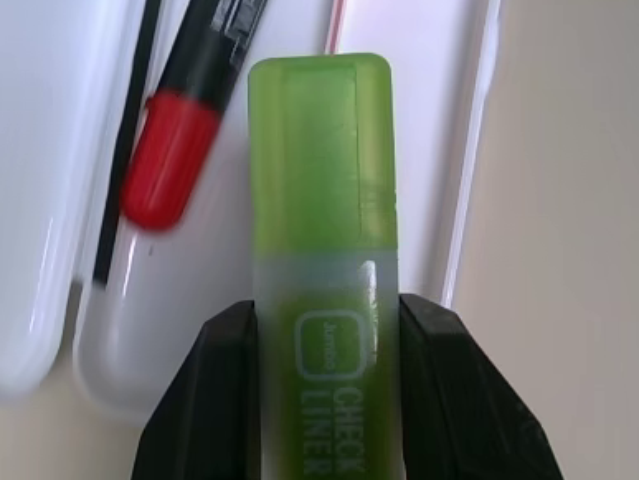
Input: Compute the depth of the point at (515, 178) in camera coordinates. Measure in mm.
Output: 174
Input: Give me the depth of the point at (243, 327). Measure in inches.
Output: 4.2
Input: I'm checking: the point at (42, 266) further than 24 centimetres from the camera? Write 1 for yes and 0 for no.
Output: 0
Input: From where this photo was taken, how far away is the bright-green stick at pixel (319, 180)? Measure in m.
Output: 0.107
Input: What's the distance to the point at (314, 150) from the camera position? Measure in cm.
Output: 10.7
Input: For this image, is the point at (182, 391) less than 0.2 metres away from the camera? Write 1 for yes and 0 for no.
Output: 1
